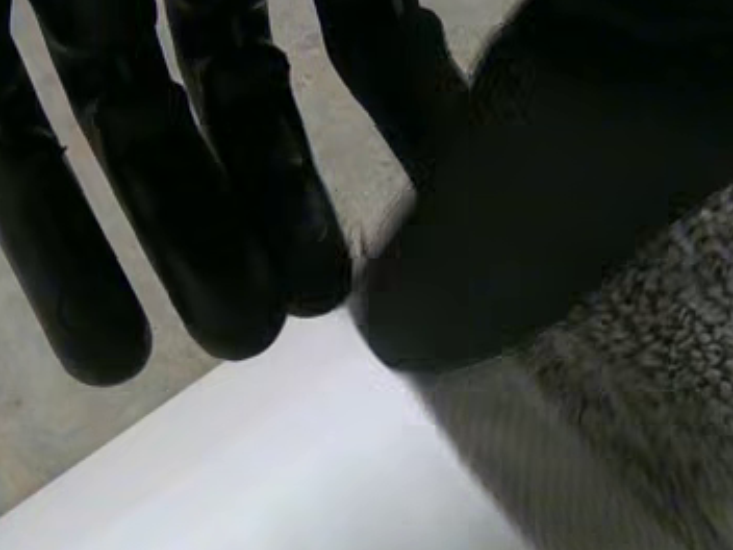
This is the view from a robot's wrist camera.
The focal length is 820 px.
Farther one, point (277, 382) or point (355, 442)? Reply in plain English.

Point (277, 382) sits farther back.

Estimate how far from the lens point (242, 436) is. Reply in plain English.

Around 39.7 cm.

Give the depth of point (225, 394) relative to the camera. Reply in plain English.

47.8 cm, roughly.

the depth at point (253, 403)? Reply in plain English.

43.4 cm, roughly.

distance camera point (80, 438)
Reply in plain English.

Roughly 53.5 cm.

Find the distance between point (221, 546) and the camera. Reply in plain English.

Roughly 29.7 cm.

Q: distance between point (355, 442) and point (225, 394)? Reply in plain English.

It's about 18.2 cm.

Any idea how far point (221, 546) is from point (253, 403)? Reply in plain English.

14.1 cm

